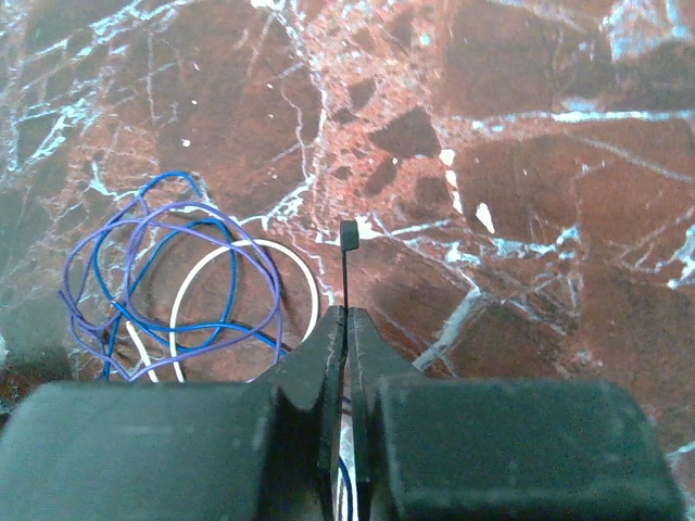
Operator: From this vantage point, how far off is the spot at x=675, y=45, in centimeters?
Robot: I'd estimate 14.6 cm.
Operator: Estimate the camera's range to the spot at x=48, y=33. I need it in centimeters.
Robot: Roughly 30.9 cm.
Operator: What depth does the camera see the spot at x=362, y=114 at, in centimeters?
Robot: 18.9 cm or so.
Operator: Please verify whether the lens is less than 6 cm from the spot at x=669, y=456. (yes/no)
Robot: No.
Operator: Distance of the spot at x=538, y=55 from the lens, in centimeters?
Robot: Its depth is about 16.4 cm.
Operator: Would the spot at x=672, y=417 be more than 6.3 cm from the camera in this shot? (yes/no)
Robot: Yes.
